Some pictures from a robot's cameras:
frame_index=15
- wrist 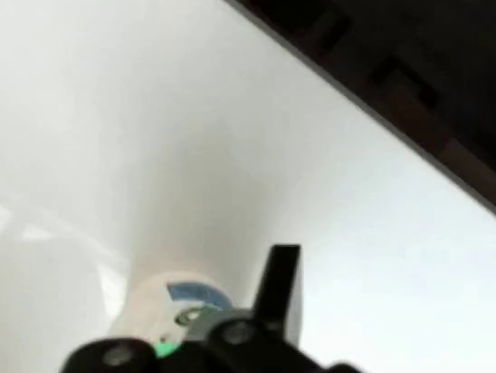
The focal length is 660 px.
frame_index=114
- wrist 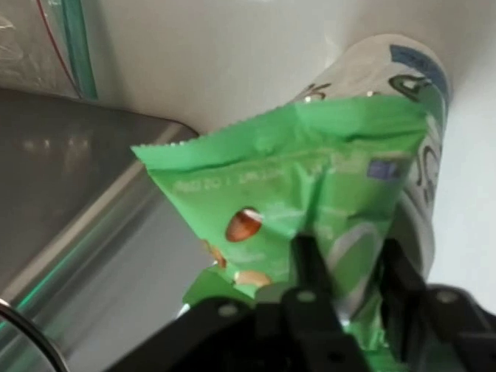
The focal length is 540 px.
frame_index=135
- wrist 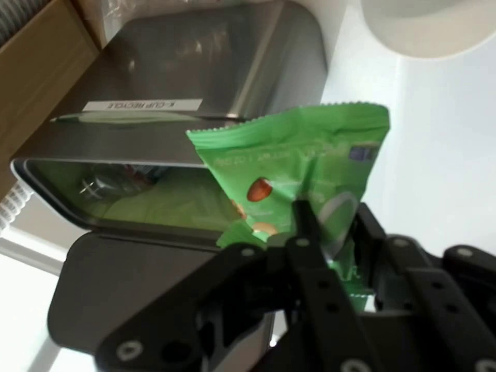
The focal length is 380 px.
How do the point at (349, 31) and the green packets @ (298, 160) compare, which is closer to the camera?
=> green packets @ (298, 160)
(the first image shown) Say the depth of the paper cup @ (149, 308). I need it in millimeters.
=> 318
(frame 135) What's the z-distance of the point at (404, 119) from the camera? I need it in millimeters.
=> 450
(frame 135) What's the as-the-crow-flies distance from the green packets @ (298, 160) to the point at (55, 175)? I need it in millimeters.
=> 297
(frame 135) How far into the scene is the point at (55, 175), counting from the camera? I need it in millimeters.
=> 369
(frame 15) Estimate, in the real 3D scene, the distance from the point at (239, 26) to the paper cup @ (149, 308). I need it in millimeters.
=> 137
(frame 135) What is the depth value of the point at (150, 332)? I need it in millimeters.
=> 87
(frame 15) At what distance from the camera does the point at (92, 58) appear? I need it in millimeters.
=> 318
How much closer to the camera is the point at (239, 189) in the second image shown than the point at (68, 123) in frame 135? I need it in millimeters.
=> 171
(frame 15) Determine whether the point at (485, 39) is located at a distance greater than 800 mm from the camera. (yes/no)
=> yes
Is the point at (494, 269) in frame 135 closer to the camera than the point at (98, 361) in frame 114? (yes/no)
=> yes
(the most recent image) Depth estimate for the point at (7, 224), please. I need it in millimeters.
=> 401
